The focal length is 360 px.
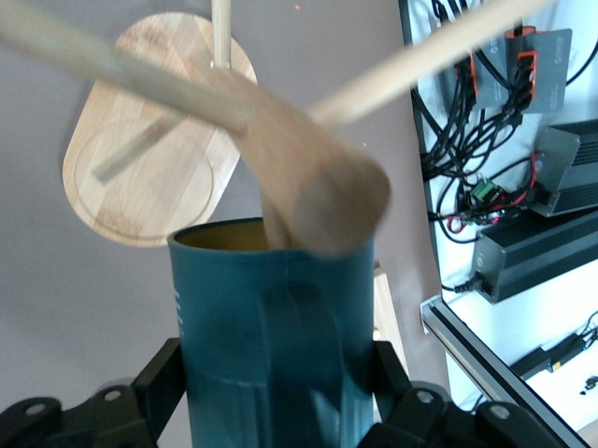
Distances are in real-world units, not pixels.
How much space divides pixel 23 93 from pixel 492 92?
439 millimetres

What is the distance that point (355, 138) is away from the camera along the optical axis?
15.85 inches

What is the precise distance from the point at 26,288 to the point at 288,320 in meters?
0.37

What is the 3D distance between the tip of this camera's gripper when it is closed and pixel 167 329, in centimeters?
32.0

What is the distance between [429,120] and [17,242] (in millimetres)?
443

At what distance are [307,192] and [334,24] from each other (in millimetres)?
317

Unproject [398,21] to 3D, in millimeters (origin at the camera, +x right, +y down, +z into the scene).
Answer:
(95, -205, 355)

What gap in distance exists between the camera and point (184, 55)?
0.972 feet

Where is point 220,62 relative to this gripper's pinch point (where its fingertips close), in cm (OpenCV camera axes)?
(-5.3, -19.1, 11.4)

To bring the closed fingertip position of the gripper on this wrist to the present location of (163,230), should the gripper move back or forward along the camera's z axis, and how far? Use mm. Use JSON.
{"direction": "forward", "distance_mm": 202}

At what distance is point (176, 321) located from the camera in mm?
437

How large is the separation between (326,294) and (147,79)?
0.08 metres

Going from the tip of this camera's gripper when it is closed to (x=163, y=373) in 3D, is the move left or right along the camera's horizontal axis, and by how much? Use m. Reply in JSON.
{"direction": "left", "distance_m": 0.039}

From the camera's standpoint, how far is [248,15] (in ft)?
1.01

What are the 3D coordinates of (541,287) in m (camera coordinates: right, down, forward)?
(0.481, 0.119, 0.722)

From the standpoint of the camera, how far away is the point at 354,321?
0.12m

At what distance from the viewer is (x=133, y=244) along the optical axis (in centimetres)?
36.3

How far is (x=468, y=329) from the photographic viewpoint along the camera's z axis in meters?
0.56

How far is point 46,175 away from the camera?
0.31 m

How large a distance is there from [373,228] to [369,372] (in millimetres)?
74

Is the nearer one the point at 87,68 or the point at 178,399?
the point at 87,68

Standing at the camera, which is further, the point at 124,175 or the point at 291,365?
the point at 124,175

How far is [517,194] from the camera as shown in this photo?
1.705 feet

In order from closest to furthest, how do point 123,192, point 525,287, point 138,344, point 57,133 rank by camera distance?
point 57,133 < point 123,192 < point 138,344 < point 525,287

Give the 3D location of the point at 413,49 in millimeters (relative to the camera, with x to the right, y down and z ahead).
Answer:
(30, -49, 98)

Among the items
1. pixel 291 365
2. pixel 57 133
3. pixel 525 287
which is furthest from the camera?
pixel 525 287

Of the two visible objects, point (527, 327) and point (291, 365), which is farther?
point (527, 327)
